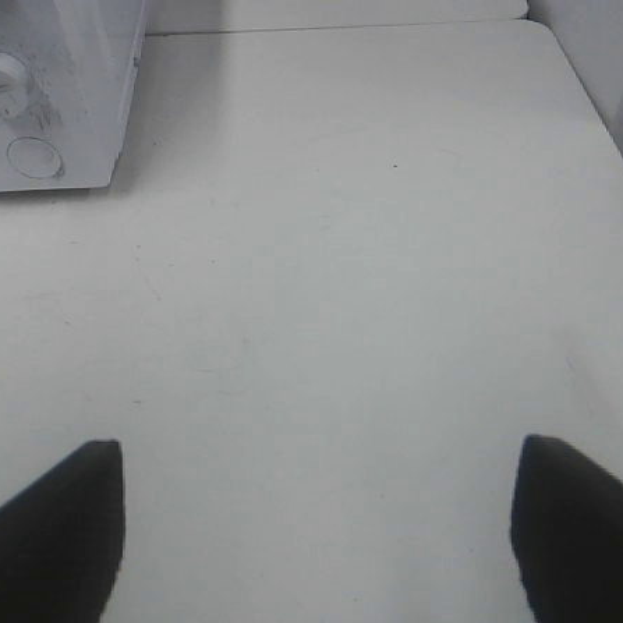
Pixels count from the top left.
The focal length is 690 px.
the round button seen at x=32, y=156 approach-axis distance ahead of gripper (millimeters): 398
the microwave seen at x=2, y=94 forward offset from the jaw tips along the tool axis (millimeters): 354
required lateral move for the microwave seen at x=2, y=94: left
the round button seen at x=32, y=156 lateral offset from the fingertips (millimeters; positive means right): -191
